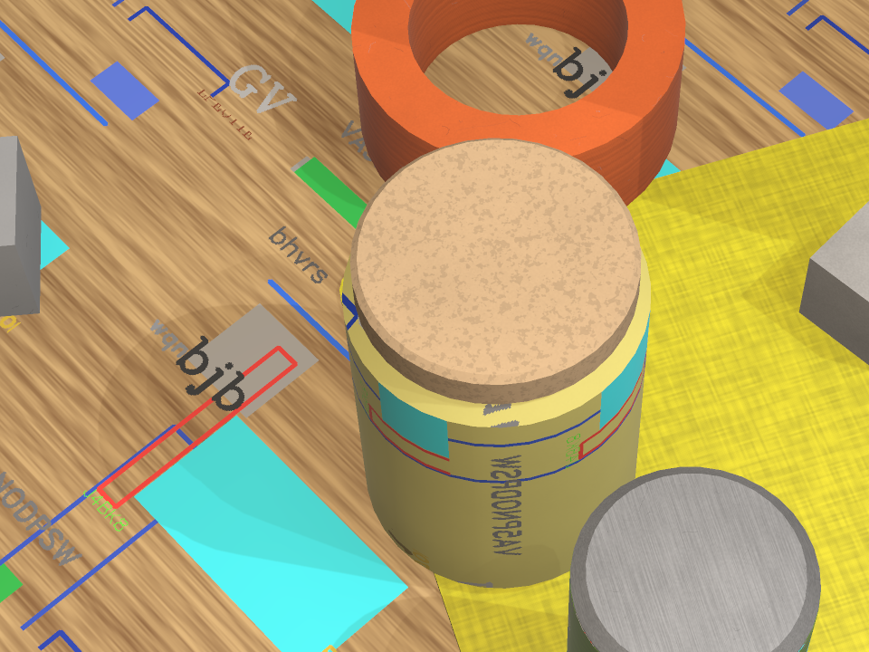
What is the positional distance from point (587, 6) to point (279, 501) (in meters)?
0.214

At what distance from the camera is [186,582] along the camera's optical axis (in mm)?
736

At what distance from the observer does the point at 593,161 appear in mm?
763

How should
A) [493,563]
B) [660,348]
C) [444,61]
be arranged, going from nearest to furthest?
[493,563]
[660,348]
[444,61]

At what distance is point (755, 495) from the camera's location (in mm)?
607

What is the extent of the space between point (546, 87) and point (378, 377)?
0.744 ft

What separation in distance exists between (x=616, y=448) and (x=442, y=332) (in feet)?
0.274

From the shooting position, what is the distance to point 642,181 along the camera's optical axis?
0.797 metres

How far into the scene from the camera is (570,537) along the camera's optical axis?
0.703 m

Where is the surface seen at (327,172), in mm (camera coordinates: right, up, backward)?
(-39, 55, -816)

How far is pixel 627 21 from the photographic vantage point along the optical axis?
78.3cm

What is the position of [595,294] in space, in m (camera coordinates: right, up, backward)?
(0.044, 0.009, -0.625)

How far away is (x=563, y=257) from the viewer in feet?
2.073

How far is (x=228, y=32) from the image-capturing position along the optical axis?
2.787ft

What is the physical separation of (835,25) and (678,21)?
0.288ft

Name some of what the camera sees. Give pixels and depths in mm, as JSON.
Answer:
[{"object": "jar", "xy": [496, 356], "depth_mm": 617}]

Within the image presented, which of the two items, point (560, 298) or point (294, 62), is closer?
point (560, 298)

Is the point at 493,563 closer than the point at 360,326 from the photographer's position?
No
